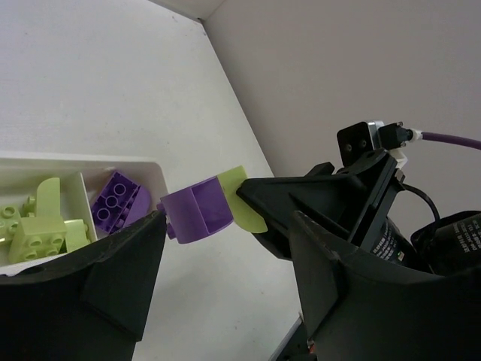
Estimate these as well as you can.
(1) Does the gripper's pointing line miss the purple block at (x=197, y=214) by more than 17 millimetres?
Solution: Yes.
(2) is the claw on the left of the tray at (x=112, y=162)?
Solution: No.
(3) Which is it in the photo: is the purple block at (x=197, y=214) to the left or to the right of the purple brick at (x=116, y=201)?
Solution: right
(4) The purple brick at (x=116, y=201) is staying where it is; to get the purple block at (x=197, y=214) there, must it go farther from the camera or closer to it?
Solution: farther
(5) Along the camera's depth axis, is the purple block at (x=197, y=214) farther or closer than the tray at (x=112, y=162)?
Solution: closer
